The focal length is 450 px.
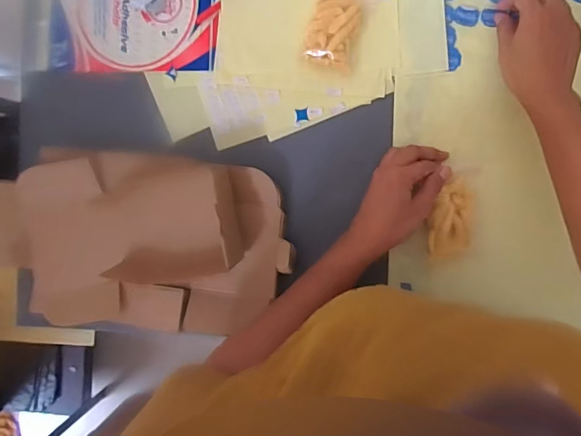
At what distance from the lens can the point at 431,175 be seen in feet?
1.528

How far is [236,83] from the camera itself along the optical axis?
52.4 centimetres

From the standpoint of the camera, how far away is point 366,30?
19.88 inches

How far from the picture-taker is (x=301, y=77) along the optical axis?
515 mm

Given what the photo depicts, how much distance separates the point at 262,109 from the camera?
0.526 m

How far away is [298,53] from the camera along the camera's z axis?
1.683ft

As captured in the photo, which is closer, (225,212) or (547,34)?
(547,34)

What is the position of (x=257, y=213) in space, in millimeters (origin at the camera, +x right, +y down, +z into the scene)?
(-37, -6, 514)

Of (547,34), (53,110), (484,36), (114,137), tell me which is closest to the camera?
(547,34)

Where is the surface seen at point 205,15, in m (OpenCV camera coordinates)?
(-0.102, -0.242, 0.523)

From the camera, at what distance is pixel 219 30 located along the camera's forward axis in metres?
0.522

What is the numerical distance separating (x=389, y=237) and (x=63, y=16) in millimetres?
468

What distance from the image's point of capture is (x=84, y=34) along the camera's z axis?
1.762 ft

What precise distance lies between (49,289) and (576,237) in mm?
553

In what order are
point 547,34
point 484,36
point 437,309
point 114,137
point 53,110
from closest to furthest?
point 437,309, point 547,34, point 484,36, point 53,110, point 114,137

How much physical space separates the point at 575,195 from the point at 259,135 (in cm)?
33.6

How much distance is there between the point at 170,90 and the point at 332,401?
40.7cm

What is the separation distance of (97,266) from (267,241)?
0.197m

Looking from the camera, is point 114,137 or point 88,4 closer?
point 88,4

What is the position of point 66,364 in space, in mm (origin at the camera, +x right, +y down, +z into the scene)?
(-587, 383, 1237)

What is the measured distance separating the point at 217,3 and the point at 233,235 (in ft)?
0.907

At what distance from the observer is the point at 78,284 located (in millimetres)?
534
